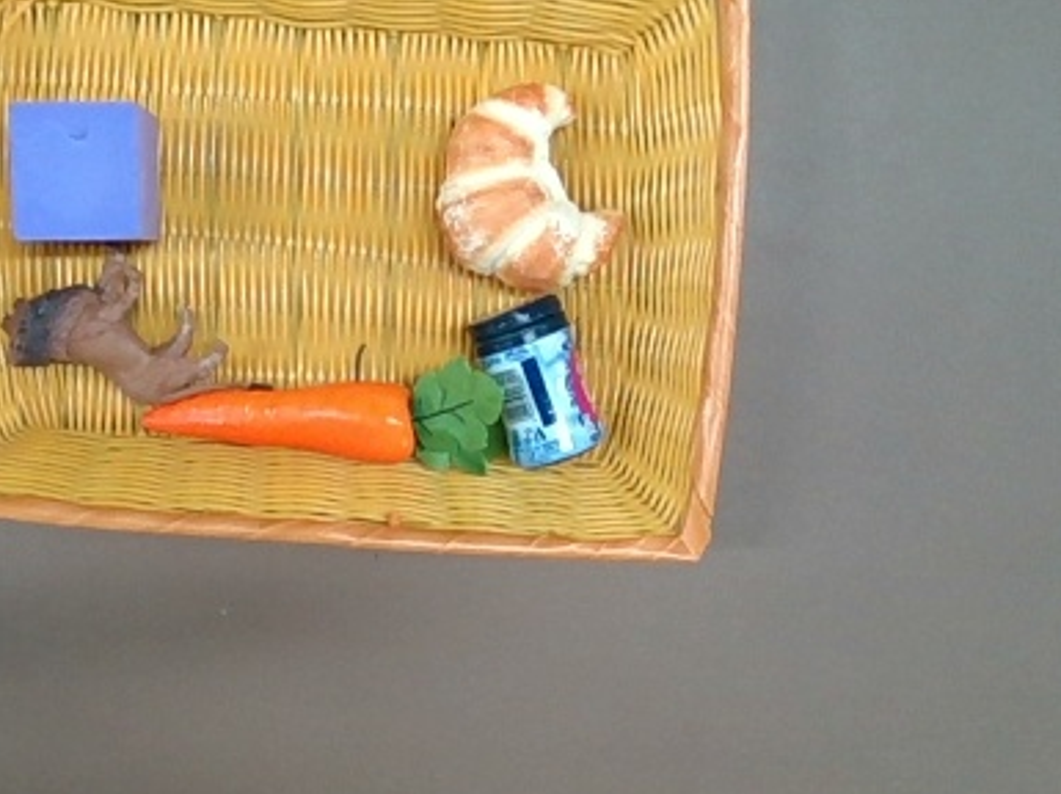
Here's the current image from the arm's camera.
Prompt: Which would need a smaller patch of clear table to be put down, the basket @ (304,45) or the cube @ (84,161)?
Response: The cube

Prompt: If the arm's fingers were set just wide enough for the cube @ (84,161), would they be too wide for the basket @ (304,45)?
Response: No

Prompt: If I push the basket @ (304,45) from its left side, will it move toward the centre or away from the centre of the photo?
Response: Toward the centre

